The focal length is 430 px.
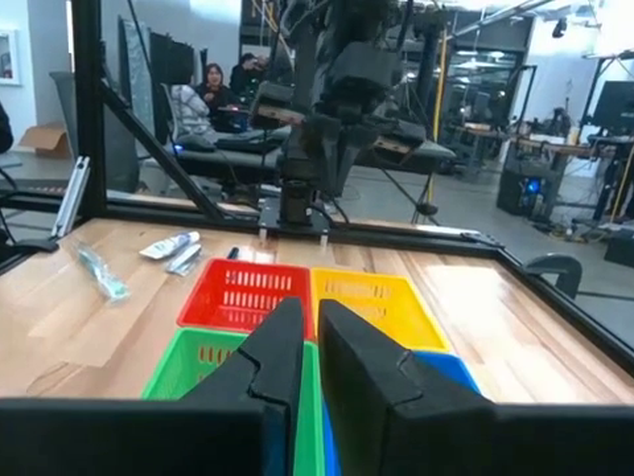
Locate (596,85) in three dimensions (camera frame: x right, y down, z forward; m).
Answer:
(2.591, -1.422, 4.227)

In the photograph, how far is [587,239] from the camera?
13.454 ft

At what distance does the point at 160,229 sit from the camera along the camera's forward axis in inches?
28.31

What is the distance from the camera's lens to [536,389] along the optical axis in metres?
0.43

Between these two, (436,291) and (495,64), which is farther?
(495,64)

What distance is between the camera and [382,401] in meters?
0.06

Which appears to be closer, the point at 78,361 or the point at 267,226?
the point at 78,361

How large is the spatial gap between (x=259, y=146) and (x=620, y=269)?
363.7 cm

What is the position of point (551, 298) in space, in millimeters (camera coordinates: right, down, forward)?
(325, 84, 627)

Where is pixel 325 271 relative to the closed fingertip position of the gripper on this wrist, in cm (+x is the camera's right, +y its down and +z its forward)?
(0.8, 1.9, 38.0)

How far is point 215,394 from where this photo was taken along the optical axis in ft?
0.19

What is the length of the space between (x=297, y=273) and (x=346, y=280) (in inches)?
2.24

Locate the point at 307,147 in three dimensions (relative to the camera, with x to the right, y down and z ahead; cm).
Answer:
(-1.1, -9.5, 45.3)

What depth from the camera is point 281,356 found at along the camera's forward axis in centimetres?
7.3

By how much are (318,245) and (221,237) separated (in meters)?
0.17

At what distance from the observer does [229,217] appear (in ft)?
2.49

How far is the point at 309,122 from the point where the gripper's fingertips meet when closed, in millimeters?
341

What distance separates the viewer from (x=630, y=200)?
13.089 ft

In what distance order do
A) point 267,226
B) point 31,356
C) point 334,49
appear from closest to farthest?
1. point 31,356
2. point 334,49
3. point 267,226

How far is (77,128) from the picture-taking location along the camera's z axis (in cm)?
68.0

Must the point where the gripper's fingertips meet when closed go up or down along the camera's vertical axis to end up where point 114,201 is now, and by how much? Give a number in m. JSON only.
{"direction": "up", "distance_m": 0.088}

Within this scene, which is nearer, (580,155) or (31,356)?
(31,356)

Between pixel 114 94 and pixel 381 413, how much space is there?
73.8 cm

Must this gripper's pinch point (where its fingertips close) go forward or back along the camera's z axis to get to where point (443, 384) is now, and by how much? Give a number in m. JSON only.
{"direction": "back", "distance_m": 0.044}

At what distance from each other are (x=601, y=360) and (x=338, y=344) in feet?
1.74

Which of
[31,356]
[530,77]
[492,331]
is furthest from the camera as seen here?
[530,77]

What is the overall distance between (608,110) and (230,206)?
435.1 centimetres
